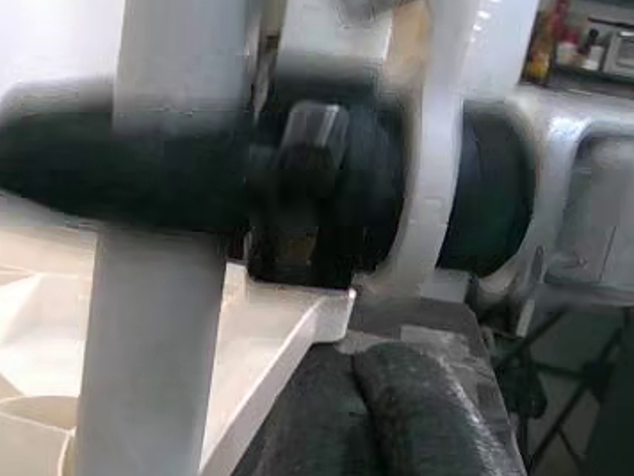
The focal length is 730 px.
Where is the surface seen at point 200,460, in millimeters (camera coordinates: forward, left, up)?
(246, 40, -77)

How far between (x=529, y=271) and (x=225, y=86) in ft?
0.314

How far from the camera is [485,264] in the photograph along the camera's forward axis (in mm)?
196

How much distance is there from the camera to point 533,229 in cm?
19.7

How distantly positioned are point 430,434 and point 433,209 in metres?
0.110

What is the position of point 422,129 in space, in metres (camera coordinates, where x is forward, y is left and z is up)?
(0.175, -0.025, 0.025)

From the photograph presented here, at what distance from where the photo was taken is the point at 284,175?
166mm

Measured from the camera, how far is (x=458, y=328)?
22.34 inches

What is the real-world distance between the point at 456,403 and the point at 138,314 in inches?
5.44

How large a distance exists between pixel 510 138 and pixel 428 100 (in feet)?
0.103

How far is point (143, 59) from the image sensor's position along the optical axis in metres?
0.189

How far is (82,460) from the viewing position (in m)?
0.216

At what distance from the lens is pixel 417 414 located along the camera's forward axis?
7.1 centimetres

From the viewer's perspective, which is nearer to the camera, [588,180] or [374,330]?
[588,180]

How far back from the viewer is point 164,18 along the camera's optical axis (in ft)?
0.614

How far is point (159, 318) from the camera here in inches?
7.76

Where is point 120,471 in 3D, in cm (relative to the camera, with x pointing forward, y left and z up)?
(21.3, 5.9, -7.0)

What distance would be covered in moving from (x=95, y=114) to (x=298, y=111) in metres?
0.048

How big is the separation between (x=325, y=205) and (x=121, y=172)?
4.7cm
